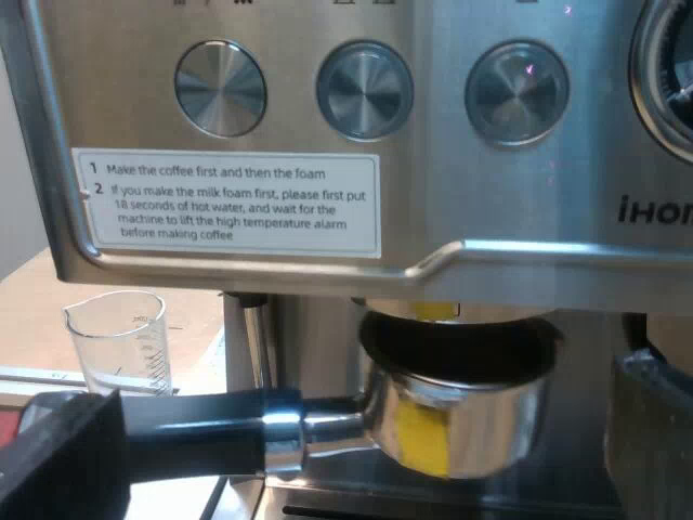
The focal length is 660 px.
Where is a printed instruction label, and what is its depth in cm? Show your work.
Position in the image: (311, 205)
Endpoints: (85, 199), (379, 206)
Span in pixels = √((379 - 85)² + (206 - 199)²) = 294 px
Physical span ≈ 7.0 cm
Depth = focal length × physical span / span in pixels = 660 × 7.0 / 294 = 15.7 cm
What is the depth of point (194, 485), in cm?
34.0
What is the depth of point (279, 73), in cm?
13.9
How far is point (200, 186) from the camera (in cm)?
15.3
